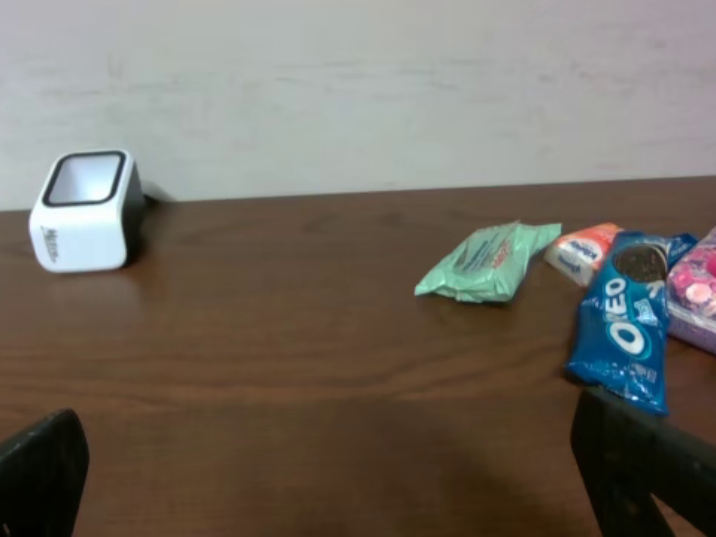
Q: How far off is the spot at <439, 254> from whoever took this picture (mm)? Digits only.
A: 490
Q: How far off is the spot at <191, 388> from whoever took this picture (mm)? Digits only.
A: 330
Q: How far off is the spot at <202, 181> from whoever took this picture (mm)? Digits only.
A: 580
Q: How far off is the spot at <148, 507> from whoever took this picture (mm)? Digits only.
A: 254
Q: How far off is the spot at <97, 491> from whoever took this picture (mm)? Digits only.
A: 261
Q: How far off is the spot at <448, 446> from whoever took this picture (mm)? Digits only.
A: 293
